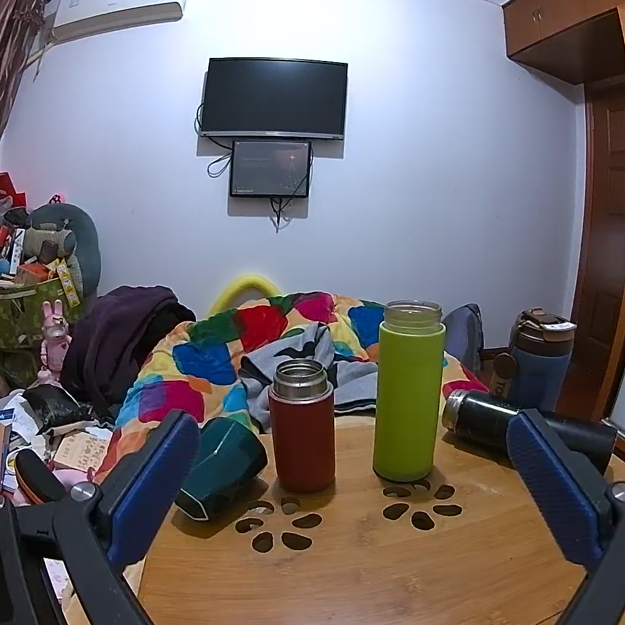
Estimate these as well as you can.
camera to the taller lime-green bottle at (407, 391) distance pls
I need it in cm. 33.4 cm
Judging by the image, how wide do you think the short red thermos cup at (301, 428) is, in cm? 5.9 cm
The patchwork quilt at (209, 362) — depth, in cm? 86.2 cm
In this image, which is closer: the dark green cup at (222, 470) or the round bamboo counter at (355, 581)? the round bamboo counter
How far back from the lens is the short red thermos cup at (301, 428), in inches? 12.5 in
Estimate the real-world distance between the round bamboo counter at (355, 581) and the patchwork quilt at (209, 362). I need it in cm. 73.2 cm
